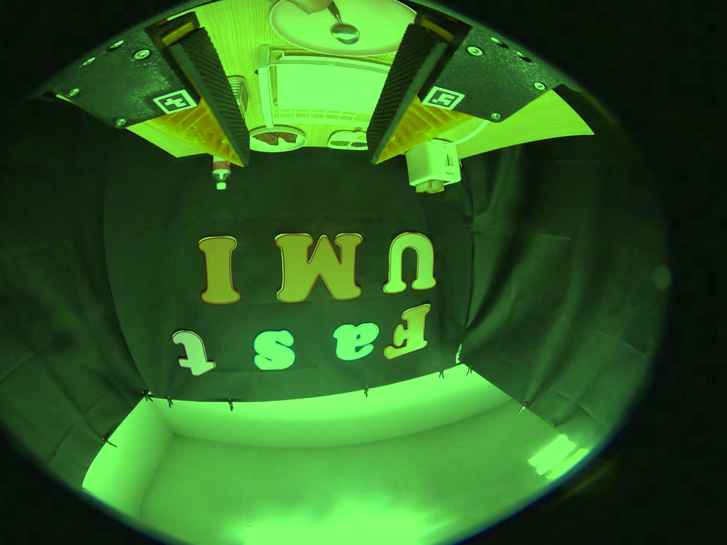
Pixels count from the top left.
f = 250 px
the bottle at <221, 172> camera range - 0.619 m
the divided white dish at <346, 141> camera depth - 0.733 m
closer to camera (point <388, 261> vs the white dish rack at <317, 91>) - The white dish rack at <317, 91>
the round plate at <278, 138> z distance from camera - 0.669 m
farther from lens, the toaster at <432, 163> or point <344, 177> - Point <344, 177>
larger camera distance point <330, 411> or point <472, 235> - Point <330, 411>
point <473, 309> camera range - 1.247 m
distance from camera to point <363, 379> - 1.229 m
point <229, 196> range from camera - 0.794 m
